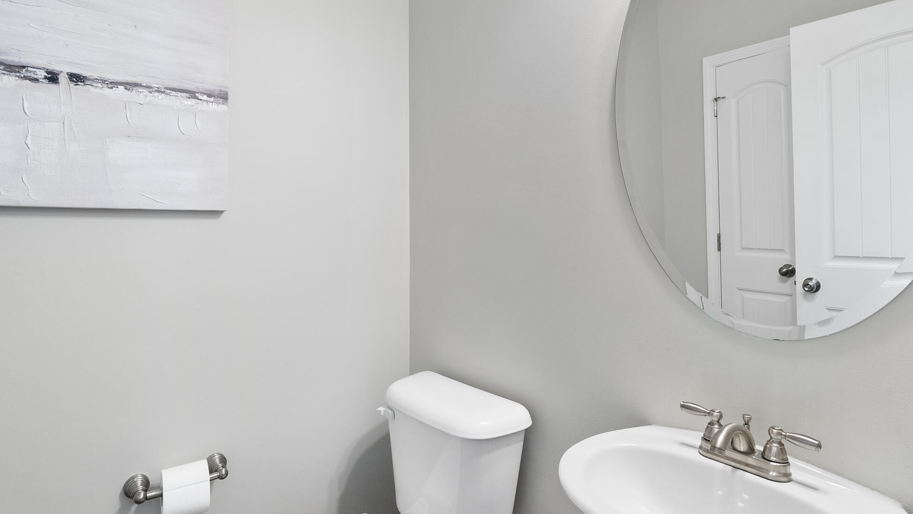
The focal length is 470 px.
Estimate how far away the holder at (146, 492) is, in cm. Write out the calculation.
Opposite edges: (123, 494), (226, 462)
Physical size ≈ 27.8 cm
Apparent size = √((226 - 123)² + (494 - 462)²) = 108 px
Depth = focal length · physical size / apparent size = 470 · 27.8 / 108 = 121.0 cm
